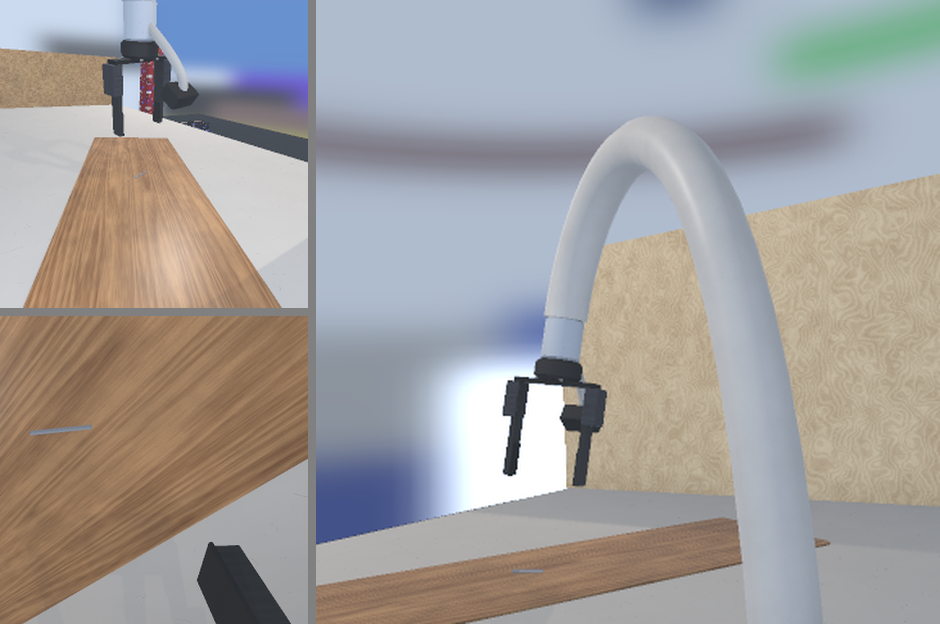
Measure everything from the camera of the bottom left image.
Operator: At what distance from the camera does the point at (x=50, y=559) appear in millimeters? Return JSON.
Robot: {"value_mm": 256}
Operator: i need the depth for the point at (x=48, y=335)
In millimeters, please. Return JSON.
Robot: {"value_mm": 145}
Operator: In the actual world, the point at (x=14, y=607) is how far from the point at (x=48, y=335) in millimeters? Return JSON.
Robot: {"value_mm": 283}
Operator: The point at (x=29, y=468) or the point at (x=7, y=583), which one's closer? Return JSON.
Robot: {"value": "point at (x=29, y=468)"}
